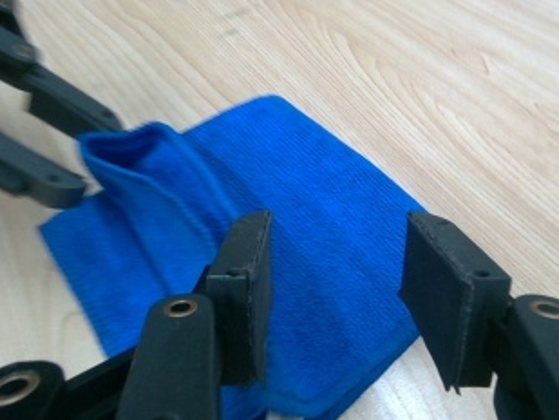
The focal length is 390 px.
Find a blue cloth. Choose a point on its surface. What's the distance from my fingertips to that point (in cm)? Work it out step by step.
Where the fingertips would meet: at (336, 239), depth ≈ 11.2 cm
Blue cloth: at (134, 243), depth ≈ 17.5 cm
Forward = object depth - fingertip depth = 17.5 - 11.2 = 6.3 cm
Right of the fingertips ≈ -8.5 cm
Down from the fingertips ≈ 0.5 cm
Distance = √(forward² + right² + down²) = √(6.3² + (-8.5)² + 0.5²) = 10.6 cm
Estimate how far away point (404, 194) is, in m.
0.183
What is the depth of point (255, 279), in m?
0.077
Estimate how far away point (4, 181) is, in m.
0.143
